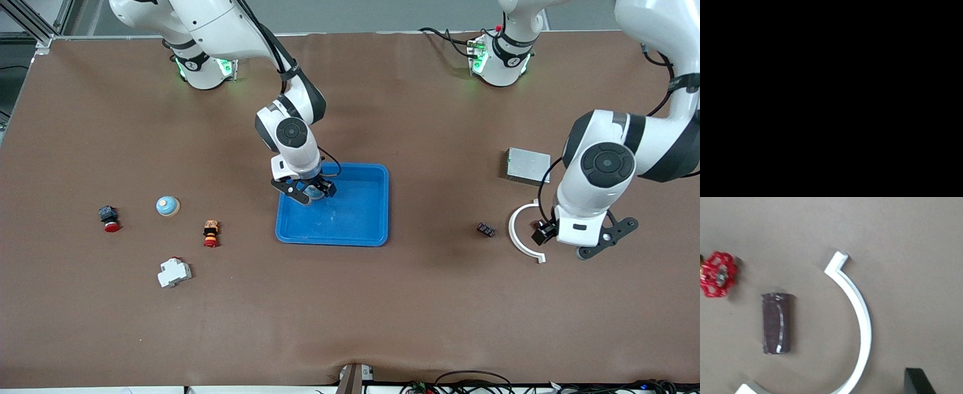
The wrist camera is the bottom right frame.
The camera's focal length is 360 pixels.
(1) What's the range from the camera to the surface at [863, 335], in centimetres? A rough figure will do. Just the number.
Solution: 35
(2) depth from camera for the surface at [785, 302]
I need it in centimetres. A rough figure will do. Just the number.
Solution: 38
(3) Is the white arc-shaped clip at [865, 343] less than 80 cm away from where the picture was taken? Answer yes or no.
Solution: yes
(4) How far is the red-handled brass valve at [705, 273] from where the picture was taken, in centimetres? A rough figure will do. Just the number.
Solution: 36
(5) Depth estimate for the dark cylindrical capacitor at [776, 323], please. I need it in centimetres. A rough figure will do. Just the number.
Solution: 37
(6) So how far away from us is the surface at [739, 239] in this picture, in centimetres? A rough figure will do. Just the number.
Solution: 40
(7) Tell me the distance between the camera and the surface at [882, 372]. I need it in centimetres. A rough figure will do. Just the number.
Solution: 37
